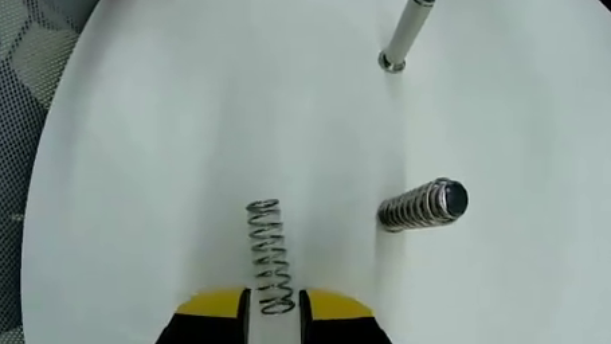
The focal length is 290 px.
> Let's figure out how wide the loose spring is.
16 millimetres
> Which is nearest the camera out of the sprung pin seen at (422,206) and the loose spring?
the sprung pin
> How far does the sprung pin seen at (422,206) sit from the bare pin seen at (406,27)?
88 millimetres
